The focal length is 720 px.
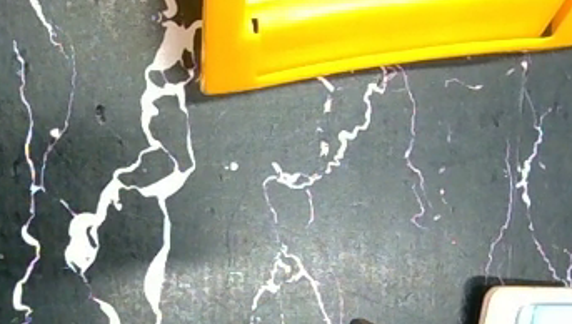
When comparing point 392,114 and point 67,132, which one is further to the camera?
point 392,114

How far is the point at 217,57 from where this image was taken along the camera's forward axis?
206mm

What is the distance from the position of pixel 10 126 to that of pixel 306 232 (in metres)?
0.108

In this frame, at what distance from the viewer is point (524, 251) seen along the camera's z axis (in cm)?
28.1

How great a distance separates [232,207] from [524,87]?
10.9 cm

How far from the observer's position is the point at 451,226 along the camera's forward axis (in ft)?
0.896

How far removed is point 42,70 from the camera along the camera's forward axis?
230mm

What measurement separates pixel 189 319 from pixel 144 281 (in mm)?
22

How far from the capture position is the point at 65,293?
0.238 metres

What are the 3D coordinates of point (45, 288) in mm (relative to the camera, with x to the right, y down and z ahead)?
(-82, 43, 236)

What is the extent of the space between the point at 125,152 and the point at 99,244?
3.3cm

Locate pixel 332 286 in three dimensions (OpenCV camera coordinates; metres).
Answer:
(0.016, 0.045, 0.264)

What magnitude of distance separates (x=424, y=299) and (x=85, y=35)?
15.2cm

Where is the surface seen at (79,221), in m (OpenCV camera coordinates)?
(-0.070, 0.020, 0.238)

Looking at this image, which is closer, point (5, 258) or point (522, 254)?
point (5, 258)

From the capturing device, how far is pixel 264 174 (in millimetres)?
253

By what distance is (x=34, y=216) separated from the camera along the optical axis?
0.233 m

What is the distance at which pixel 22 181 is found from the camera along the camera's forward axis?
9.11 inches

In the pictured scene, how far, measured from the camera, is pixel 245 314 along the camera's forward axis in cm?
25.6

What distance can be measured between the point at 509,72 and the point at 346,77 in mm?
57
